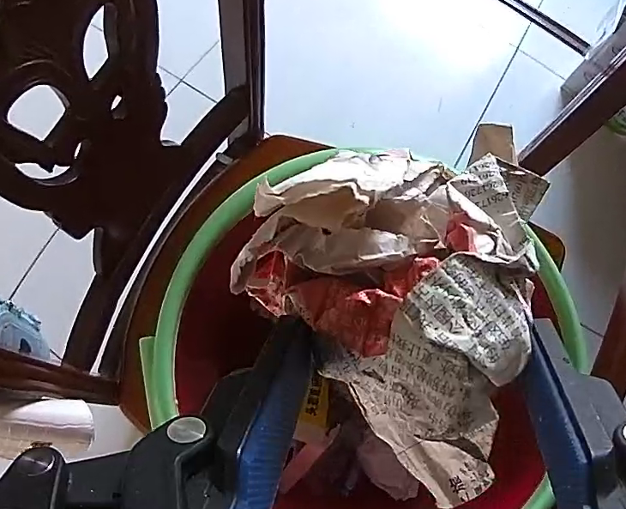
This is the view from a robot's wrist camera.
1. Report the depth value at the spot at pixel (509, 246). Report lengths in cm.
10.2
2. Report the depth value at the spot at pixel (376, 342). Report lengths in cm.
10.3
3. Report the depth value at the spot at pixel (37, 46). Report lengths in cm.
24.3
